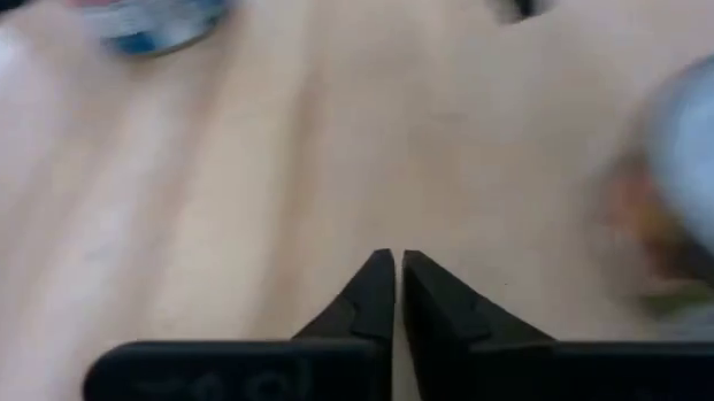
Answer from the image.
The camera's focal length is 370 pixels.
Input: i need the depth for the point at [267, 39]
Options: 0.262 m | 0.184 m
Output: 0.184 m
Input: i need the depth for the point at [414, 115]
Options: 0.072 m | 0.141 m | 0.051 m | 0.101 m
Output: 0.141 m
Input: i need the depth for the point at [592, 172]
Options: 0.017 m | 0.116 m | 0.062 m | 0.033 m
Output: 0.116 m
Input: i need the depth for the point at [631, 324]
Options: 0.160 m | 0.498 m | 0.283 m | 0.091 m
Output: 0.091 m
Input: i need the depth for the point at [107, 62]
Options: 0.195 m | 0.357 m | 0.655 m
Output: 0.195 m
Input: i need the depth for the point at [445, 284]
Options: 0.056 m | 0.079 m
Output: 0.079 m
